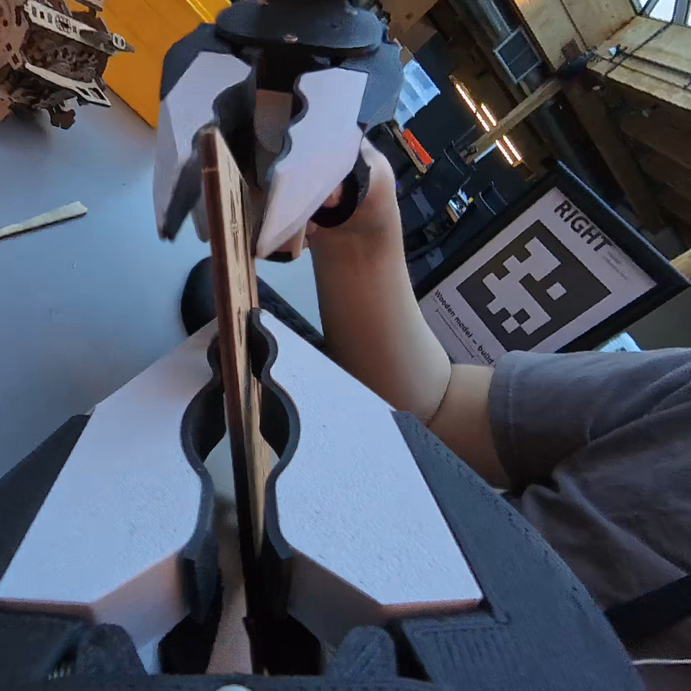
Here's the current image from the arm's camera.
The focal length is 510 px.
I'd like the distance from the camera to the thin laser-cut wooden sheet located at (229, 229). Give it in cm. Round it. Answer in JSON. Answer: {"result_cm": 10}
I'd like to know which is nearer the camera: the part-built wooden model located at (16, 45) or the framed marker sign located at (541, 282). Answer in JSON. Answer: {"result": "part-built wooden model"}
Tell me the distance from the camera to the spot at pixel (603, 394). Give it in cm. Round it. Answer in JSON. Answer: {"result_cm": 41}
Depth of the thin wooden stick located at (23, 227) from the viewer, in cm? Round it. Answer in JSON. Answer: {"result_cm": 24}
